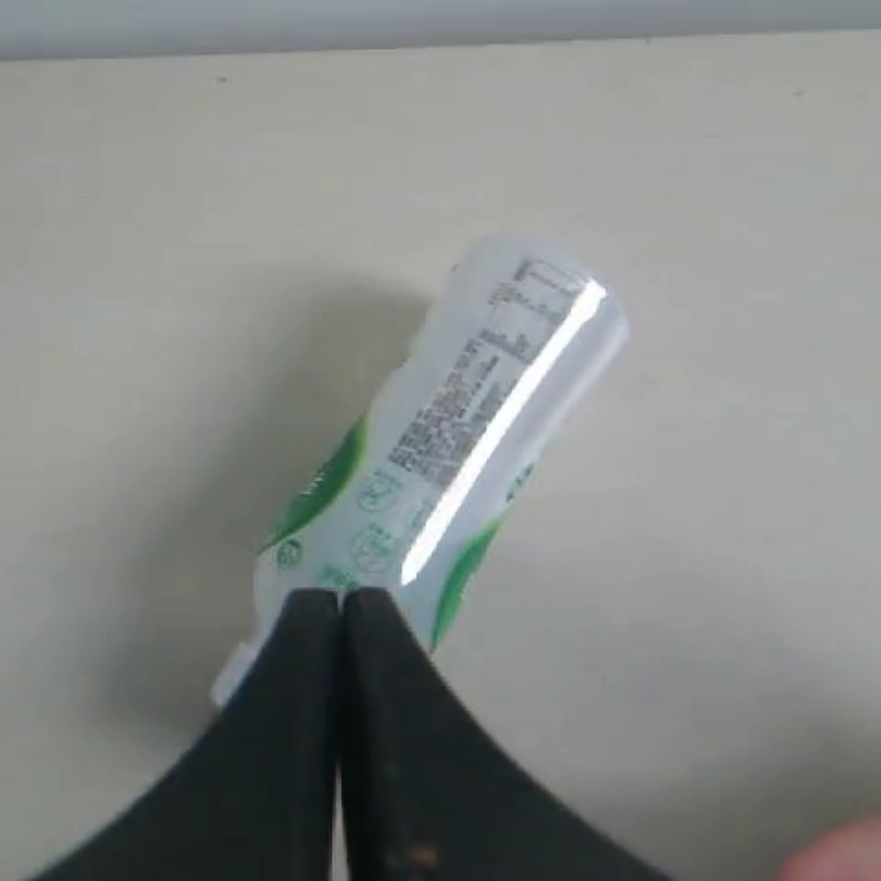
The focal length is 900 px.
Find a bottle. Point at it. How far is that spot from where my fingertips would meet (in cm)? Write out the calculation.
Where the fingertips would meet: at (346, 659), depth ~ 12.0 cm
Bottle: at (401, 514), depth ~ 26.2 cm
Ahead = object depth - fingertip depth = 26.2 - 12.0 = 14.2 cm
Right of the fingertips ~ 1.8 cm
Down from the fingertips ~ -0.2 cm
Total distance = sqrt(ahead**2 + right**2 + down**2) = sqrt(14.2**2 + 1.8**2 + (-0.2)**2) = 14.3 cm
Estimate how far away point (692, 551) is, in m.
0.313
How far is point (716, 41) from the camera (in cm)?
37.5
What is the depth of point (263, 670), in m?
0.093
